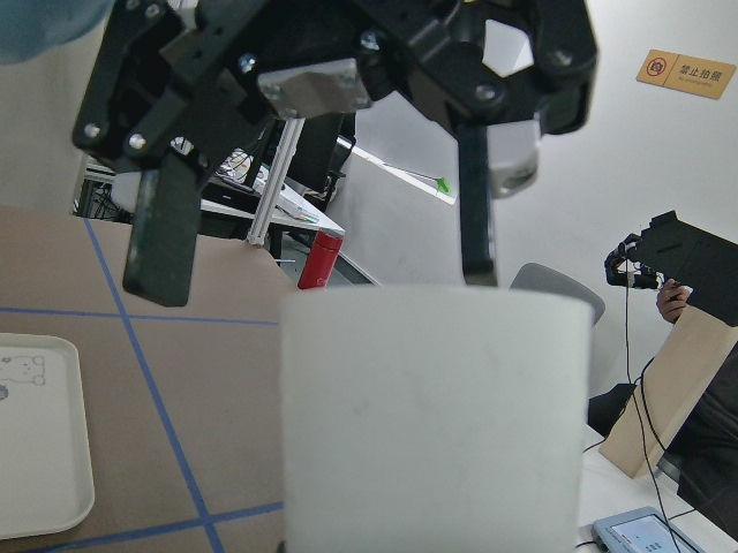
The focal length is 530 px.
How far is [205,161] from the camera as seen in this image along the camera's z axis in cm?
17.7

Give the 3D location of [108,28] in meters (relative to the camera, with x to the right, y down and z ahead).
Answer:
(-0.084, -0.080, 0.172)

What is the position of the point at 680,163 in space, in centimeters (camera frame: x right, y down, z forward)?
(139.1, -50.1, 238.5)

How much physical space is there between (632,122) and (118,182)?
9.317ft

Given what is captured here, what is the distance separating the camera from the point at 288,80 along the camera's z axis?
0.157 m

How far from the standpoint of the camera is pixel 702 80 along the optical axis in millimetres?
2345

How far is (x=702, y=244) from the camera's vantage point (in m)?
1.114

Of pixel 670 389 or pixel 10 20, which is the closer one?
pixel 10 20

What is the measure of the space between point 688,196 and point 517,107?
2.623 meters

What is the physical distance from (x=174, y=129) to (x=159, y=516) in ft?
1.557

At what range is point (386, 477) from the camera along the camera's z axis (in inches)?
3.76

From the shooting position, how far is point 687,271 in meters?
1.136

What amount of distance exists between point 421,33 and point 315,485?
112 mm

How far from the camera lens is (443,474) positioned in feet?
0.308

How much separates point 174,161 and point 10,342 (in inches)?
25.14

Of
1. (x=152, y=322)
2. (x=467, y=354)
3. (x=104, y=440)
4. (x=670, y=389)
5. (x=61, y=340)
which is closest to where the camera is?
(x=467, y=354)

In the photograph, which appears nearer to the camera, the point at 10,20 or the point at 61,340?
the point at 10,20

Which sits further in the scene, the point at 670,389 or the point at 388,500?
the point at 670,389

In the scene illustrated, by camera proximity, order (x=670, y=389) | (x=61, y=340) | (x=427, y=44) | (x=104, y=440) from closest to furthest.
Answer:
(x=427, y=44) → (x=104, y=440) → (x=61, y=340) → (x=670, y=389)

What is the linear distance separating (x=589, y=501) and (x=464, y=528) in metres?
1.101

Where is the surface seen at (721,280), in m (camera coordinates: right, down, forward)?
(0.712, 0.012, 1.079)

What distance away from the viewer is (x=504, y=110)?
0.131 meters

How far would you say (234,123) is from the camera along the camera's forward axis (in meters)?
0.176
